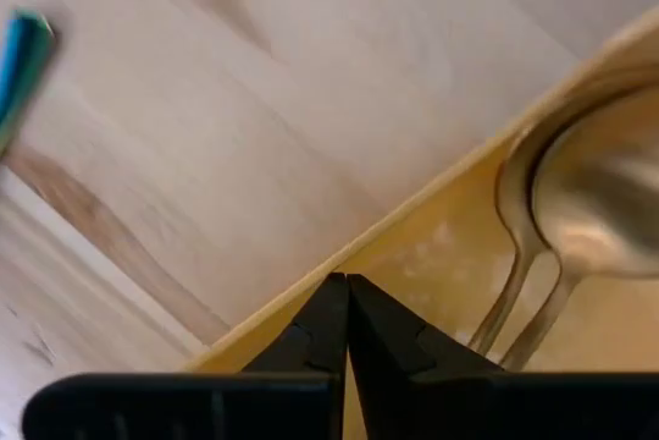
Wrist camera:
### How much should the hand move in the plane at right angles to the fingers to point right at the shiny gold spoon seen at 618,176 (millimetres)?
right by 91; up by 25

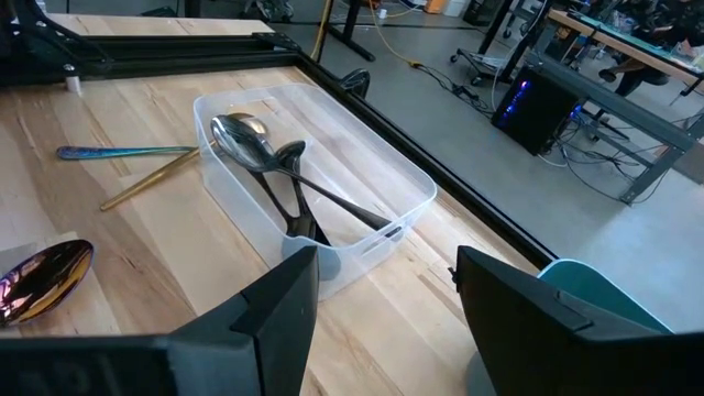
### How much should the hand move in the plane at right angles to the fingers to point right at the iridescent utensil seen at 42,279 (millimetres)?
left by 207; down by 69

